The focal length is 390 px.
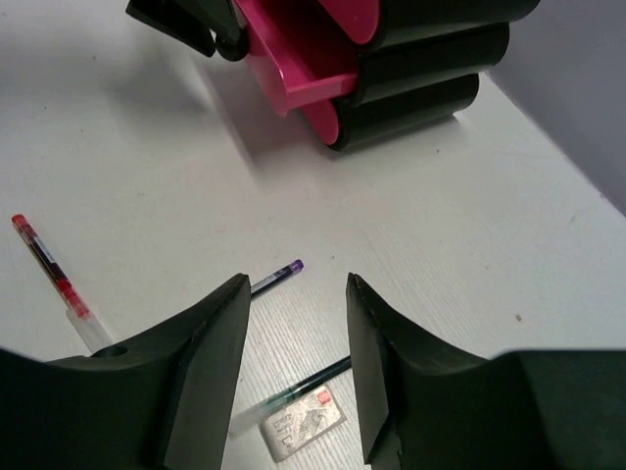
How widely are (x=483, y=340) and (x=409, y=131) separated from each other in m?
0.26

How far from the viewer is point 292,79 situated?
1.171ft

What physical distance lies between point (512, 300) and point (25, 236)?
442mm

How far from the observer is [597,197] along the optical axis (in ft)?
1.54

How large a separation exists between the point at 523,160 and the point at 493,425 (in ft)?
1.70

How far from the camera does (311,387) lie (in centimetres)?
29.6

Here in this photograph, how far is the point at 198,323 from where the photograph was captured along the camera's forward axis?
94 mm

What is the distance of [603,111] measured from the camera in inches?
18.53

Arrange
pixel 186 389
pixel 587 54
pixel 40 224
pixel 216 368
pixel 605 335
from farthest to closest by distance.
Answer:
pixel 587 54, pixel 605 335, pixel 40 224, pixel 216 368, pixel 186 389

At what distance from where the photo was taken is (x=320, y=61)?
0.37 metres

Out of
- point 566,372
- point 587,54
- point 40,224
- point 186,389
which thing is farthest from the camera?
point 587,54

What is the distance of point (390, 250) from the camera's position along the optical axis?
37.5 centimetres

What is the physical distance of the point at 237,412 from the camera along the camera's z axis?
28.1 cm

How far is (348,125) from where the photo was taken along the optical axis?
0.38 m

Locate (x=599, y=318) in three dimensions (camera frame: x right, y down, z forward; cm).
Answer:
(28.8, 8.4, 38.0)

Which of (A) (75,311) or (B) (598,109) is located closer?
(A) (75,311)

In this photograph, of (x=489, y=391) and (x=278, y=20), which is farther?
(x=278, y=20)

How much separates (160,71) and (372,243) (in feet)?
1.03

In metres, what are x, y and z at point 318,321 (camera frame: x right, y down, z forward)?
(0.005, 0.074, 0.327)

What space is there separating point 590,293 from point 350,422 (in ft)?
0.96

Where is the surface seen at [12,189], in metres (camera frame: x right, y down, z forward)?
(-0.267, -0.040, 0.337)

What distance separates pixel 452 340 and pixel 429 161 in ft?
0.69

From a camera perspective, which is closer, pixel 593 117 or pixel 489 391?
pixel 489 391
